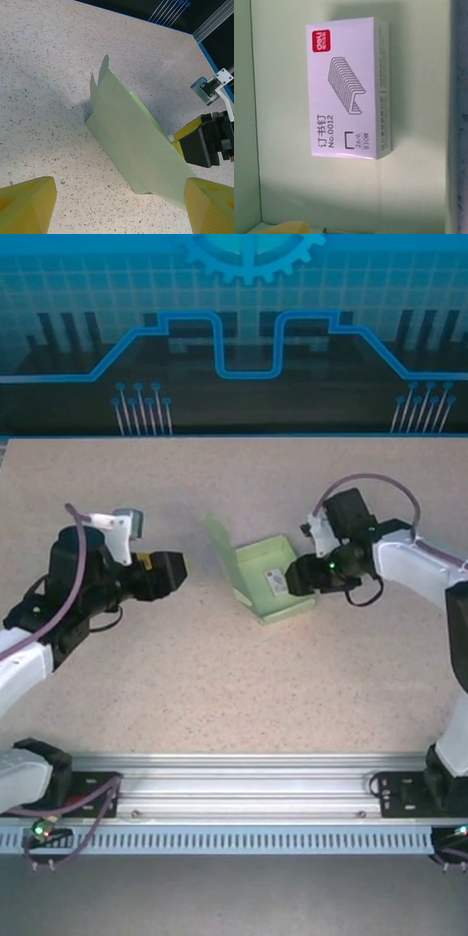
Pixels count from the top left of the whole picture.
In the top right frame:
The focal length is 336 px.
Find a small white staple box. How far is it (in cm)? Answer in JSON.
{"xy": [347, 87], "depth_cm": 13.1}
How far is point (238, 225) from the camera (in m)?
0.158
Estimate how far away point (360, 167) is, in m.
0.150
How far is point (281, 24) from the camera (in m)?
0.158
